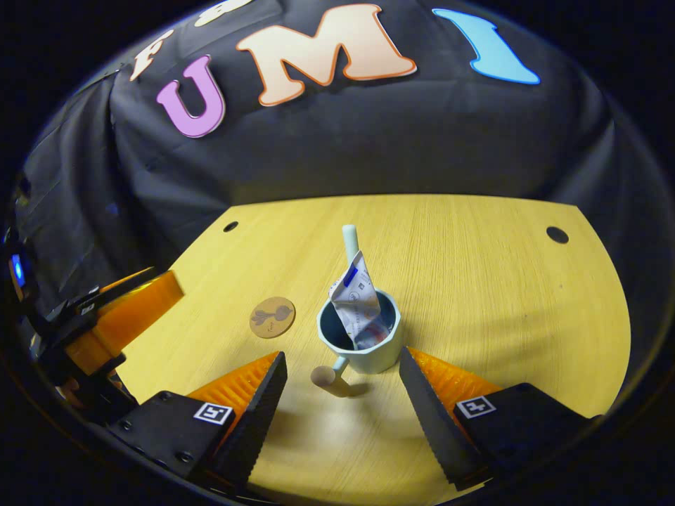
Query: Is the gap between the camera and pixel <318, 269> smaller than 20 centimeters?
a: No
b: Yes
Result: a
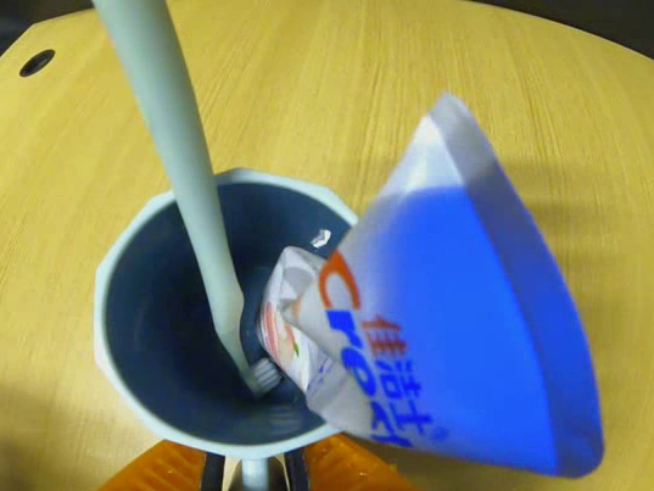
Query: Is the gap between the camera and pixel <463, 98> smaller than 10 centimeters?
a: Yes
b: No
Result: b
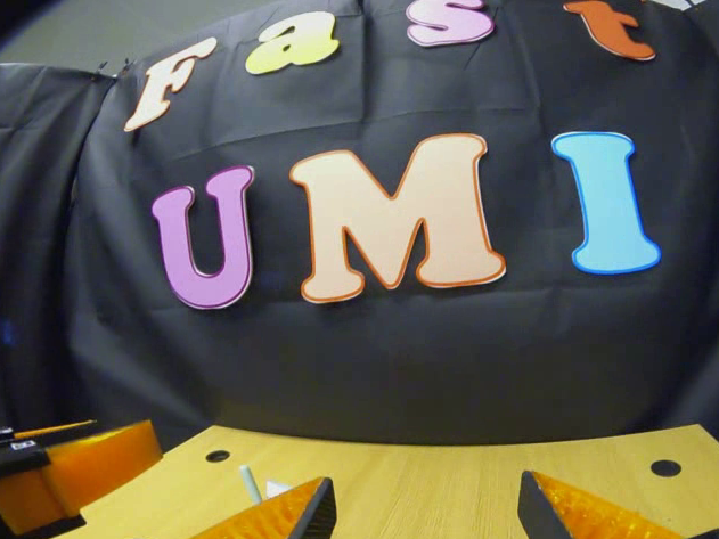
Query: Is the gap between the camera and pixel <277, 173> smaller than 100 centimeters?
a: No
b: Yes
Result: b
